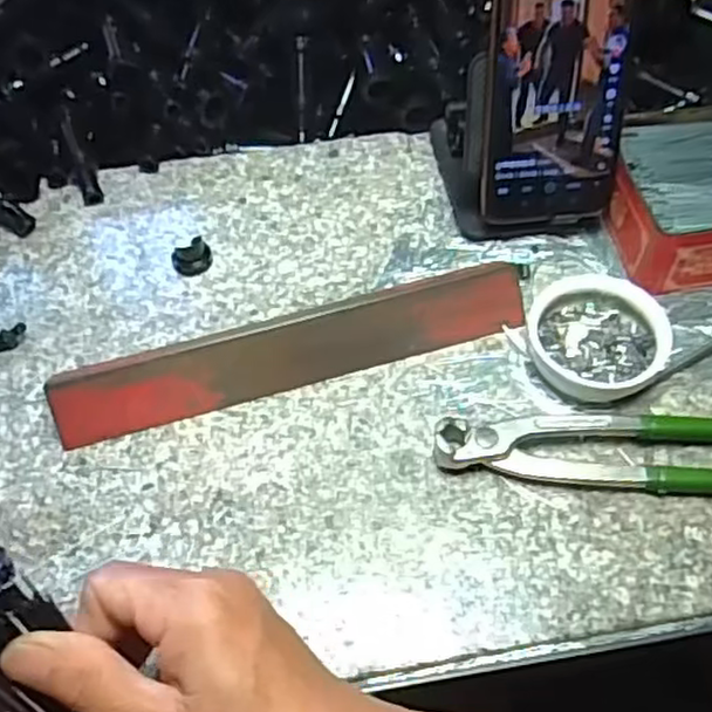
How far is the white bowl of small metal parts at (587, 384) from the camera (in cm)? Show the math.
Endpoints: (525, 339), (673, 339)
True span ≈ 7.9 cm
Apparent span = 673 - 525 = 148 px
Focal length ≈ 790 px
Distance = focal length · true span / apparent span = 790 · 7.9 / 148 = 42.2 cm
